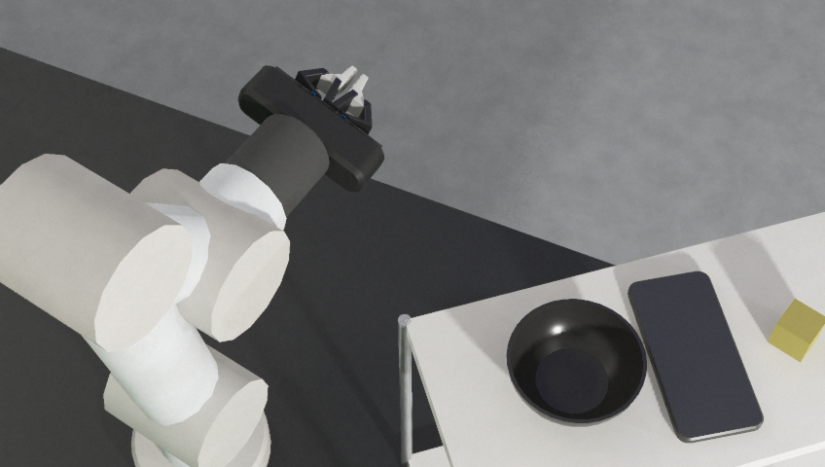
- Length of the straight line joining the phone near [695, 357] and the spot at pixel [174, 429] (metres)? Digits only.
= 0.464
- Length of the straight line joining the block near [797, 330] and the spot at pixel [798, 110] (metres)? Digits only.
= 1.834
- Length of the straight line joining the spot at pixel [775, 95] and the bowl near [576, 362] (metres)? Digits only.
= 1.895
